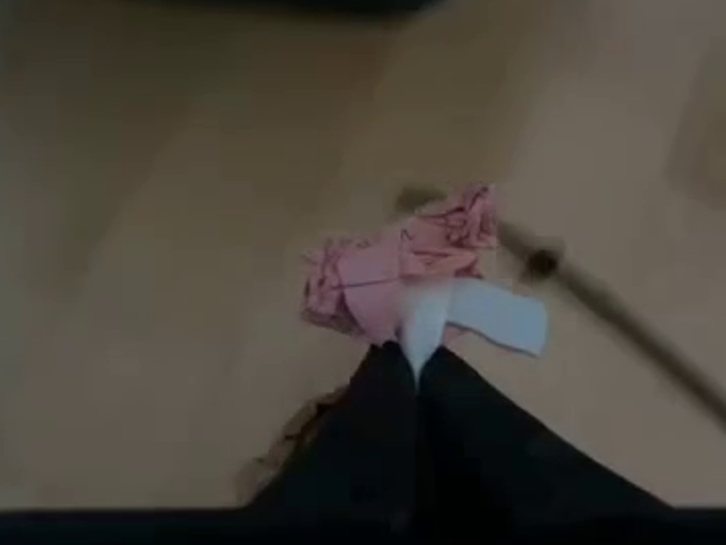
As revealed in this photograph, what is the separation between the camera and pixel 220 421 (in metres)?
0.166

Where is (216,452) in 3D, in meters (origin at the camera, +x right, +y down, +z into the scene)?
(-0.036, 0.045, 0.164)

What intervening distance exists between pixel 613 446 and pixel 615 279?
0.048m

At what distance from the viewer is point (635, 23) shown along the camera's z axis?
0.229 meters

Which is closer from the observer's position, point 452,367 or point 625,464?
point 452,367

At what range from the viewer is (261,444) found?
16.6cm

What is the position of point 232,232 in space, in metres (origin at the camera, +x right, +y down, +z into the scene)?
(-0.037, -0.011, 0.184)

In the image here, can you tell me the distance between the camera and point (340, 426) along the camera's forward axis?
0.245 feet

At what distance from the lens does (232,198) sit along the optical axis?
0.188 meters

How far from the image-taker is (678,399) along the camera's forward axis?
0.607 feet

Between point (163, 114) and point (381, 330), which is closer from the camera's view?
point (381, 330)

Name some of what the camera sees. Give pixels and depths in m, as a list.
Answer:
- pink-and-white scrap (415, 269): 0.118 m

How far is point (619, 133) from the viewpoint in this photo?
0.698ft

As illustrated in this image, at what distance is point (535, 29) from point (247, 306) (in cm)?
13.7

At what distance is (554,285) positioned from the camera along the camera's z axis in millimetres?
192

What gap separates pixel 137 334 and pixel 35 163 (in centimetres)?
5.9

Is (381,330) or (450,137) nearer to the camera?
(381,330)
